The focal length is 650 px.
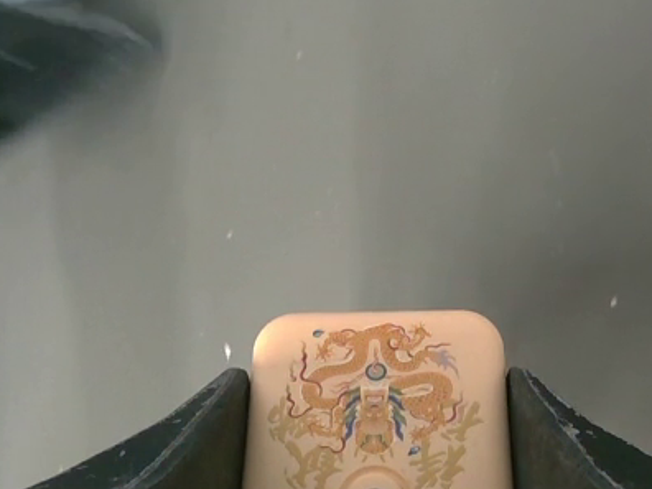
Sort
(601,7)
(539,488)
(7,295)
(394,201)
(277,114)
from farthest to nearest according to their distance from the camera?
(7,295) → (277,114) → (394,201) → (601,7) → (539,488)

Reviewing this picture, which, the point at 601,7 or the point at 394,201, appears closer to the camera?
the point at 601,7

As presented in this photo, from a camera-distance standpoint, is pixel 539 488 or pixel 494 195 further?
pixel 494 195

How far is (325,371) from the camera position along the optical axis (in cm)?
13.5

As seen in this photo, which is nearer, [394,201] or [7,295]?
[394,201]

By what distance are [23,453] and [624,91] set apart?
1.251 ft

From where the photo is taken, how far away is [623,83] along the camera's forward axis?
18.9 cm

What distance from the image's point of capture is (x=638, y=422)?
187 millimetres

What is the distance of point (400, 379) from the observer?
5.18 inches

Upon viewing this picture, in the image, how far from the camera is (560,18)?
7.90 inches

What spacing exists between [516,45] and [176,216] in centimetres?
17.2

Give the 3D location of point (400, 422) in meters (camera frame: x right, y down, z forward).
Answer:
(0.015, 0.036, 0.127)

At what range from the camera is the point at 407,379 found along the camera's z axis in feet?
0.43

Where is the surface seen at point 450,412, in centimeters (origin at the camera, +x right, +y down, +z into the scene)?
(2.5, 3.4, 12.7)

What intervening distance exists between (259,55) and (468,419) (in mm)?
196

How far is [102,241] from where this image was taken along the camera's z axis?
343mm

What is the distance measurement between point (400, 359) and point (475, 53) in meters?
0.13

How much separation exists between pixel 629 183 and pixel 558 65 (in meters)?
0.04

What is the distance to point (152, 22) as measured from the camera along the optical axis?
31.5 centimetres

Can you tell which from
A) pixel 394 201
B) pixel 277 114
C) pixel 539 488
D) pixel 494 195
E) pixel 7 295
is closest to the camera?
pixel 539 488

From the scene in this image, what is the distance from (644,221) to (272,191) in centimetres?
14.7

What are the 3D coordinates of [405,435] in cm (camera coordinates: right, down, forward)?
(1.6, 3.8, 12.6)

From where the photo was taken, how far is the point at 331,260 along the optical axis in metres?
0.26
